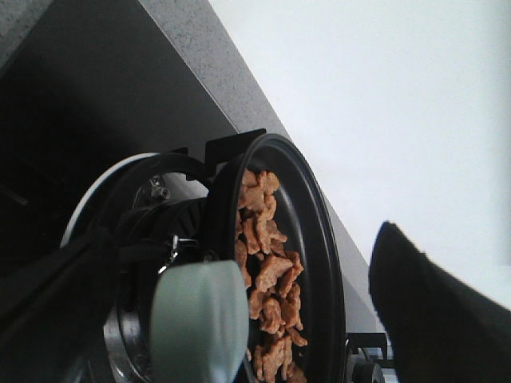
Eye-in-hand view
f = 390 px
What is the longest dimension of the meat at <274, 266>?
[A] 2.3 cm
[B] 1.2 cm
[A] 2.3 cm
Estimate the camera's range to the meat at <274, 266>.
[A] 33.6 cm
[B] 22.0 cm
[B] 22.0 cm
